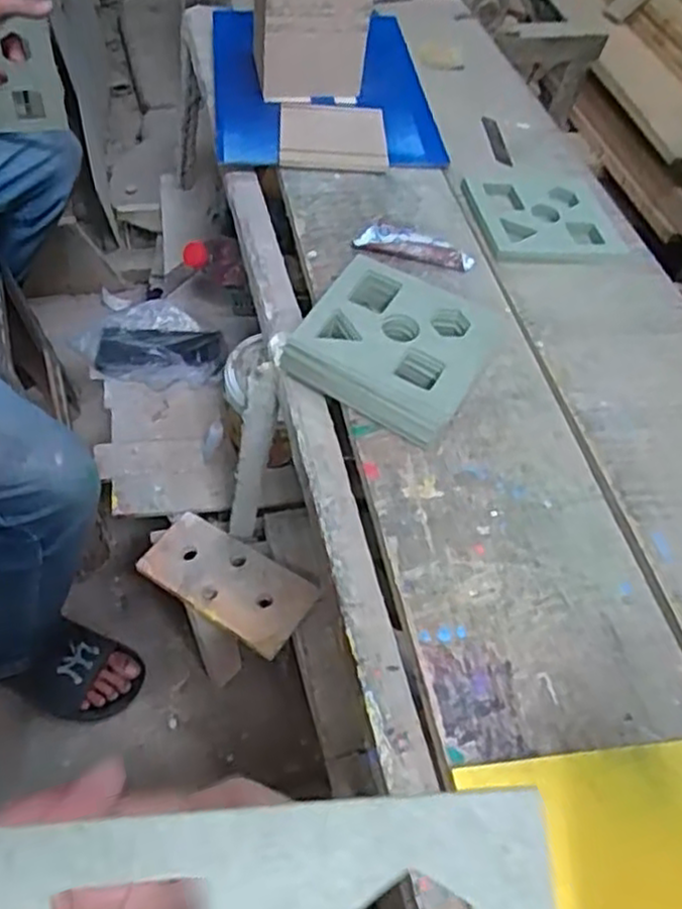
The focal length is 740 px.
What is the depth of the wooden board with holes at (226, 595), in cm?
80.1
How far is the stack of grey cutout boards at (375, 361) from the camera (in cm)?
60.1
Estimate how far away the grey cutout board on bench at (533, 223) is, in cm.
74.7
